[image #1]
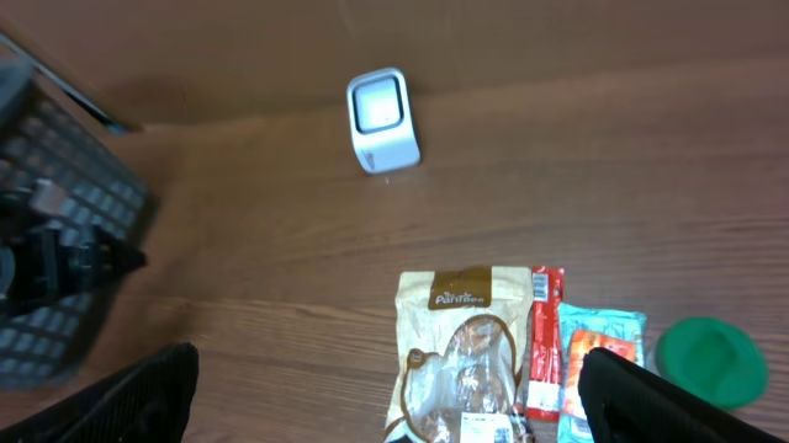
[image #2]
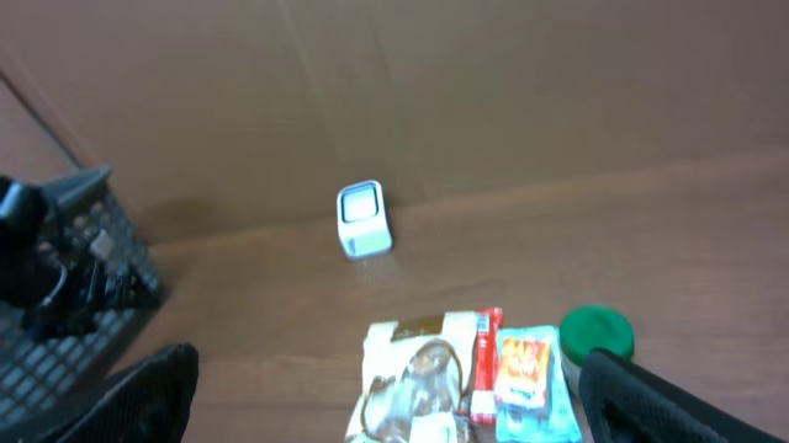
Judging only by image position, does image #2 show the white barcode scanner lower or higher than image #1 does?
lower
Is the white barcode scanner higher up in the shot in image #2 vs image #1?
no
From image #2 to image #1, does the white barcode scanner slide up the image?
yes
